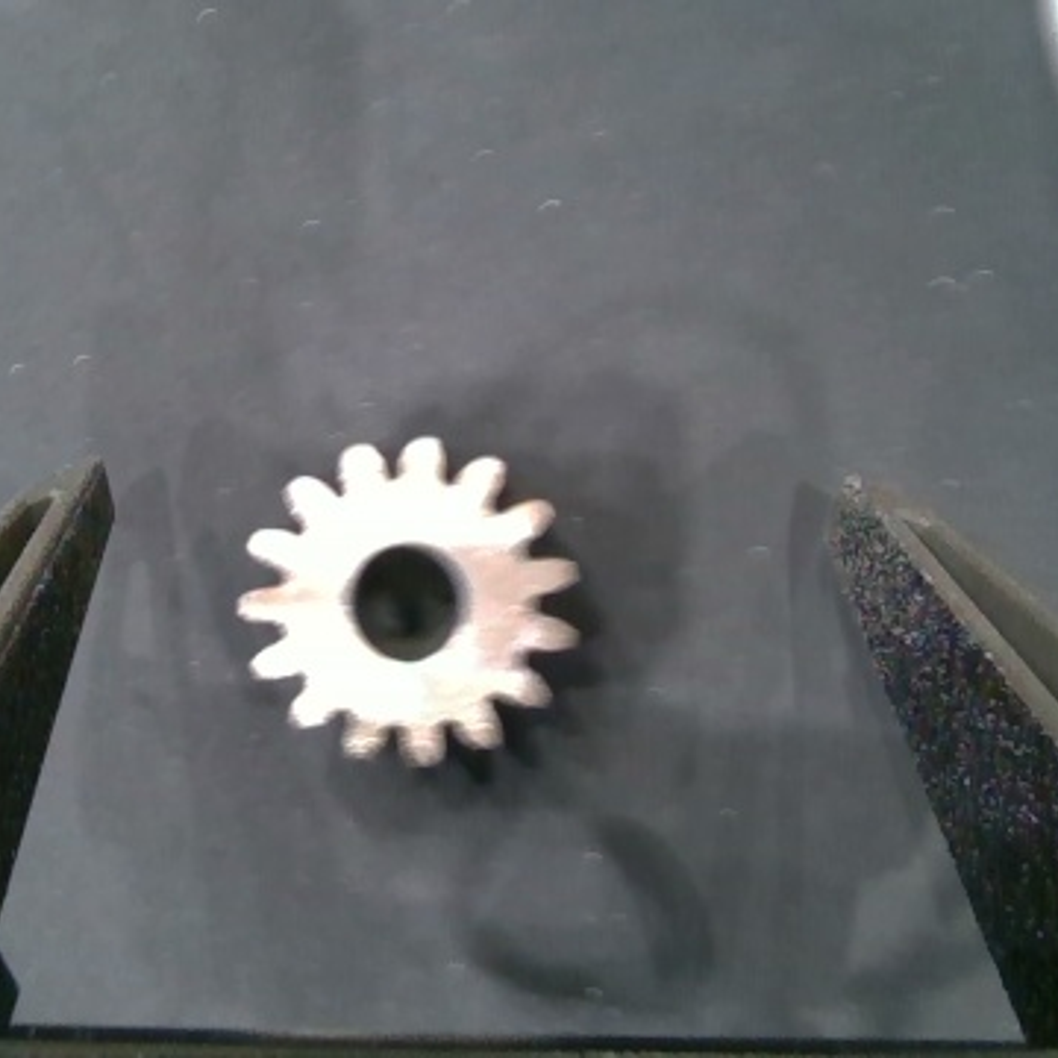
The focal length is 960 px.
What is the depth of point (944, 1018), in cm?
15.0
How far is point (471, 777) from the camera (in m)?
0.150
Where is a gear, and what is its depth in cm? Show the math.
Location: (454, 633)
Edges: (242, 602), (536, 602)
Size in pixels = 536 - 242 = 294 px
Real size ≈ 3.8 cm
Distance = focal length * real size / size in pixels = 960 * 3.8 / 294 = 12.4 cm
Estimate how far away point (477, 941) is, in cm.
15.2
